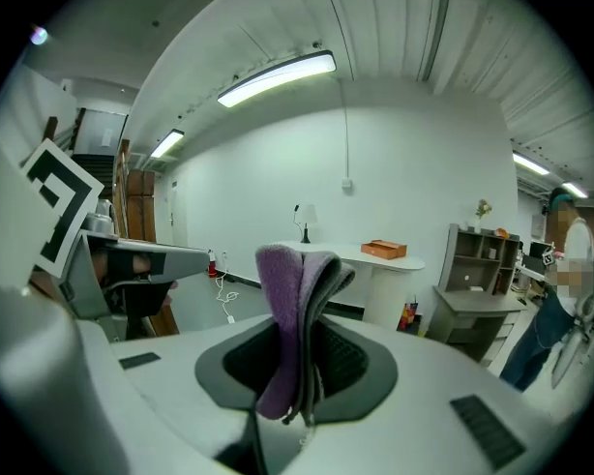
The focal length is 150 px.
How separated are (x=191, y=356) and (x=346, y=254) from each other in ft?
3.34

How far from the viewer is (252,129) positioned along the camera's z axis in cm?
173.2

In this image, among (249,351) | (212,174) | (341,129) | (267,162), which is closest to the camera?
(249,351)

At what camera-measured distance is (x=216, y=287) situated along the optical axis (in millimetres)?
1958

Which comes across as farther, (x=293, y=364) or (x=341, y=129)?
(x=341, y=129)

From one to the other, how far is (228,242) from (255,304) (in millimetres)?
1067

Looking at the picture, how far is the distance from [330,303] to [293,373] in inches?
64.16

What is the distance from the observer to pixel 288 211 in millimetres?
1634

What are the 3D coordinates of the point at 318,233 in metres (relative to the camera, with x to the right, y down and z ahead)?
(0.227, -0.040, 1.514)

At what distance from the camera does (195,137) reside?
7.881ft

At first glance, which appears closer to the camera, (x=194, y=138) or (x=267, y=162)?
(x=267, y=162)

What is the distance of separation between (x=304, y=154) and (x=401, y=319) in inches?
76.65

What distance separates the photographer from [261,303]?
1658mm

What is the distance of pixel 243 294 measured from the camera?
183.8cm

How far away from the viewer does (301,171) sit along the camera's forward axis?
1.51 m

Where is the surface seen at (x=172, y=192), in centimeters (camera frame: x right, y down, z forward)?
(-324.1, -119.2, 307.1)

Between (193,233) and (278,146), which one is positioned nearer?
(278,146)

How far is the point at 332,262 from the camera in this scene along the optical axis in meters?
0.10

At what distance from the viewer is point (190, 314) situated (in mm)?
1286

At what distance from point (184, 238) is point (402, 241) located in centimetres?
400.0

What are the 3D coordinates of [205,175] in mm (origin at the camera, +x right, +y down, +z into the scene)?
(-1648, -1133, 2293)

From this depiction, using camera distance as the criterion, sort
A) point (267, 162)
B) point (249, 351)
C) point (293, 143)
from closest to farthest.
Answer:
point (249, 351) → point (293, 143) → point (267, 162)

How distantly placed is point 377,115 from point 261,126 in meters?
1.41
